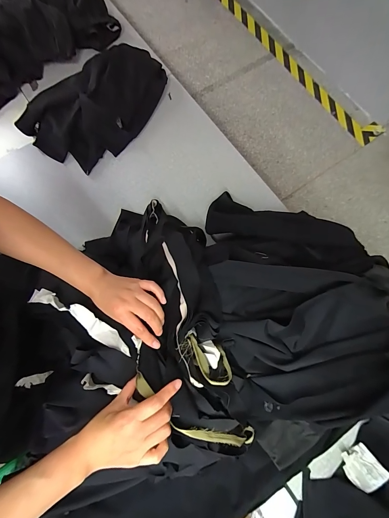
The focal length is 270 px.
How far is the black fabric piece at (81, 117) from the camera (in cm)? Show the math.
Edges: (47, 156), (149, 54)
True size ≈ 38.7 cm
Size in the image = sqrt((149 - 47)^2 + (156 - 54)^2) = 144 px
Distance from the camera = focal length * true size / size in the image = 270 * 38.7 / 144 = 72.6 cm
